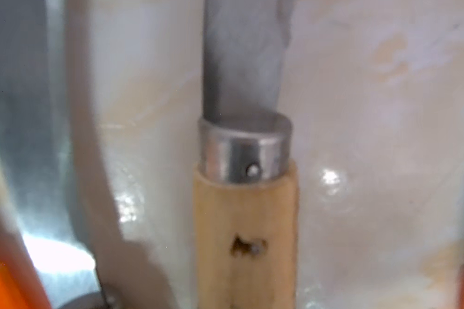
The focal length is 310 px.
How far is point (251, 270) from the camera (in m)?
0.062
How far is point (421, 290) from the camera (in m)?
0.092
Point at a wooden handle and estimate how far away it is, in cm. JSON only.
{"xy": [245, 217], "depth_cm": 5.8}
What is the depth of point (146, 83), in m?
0.065
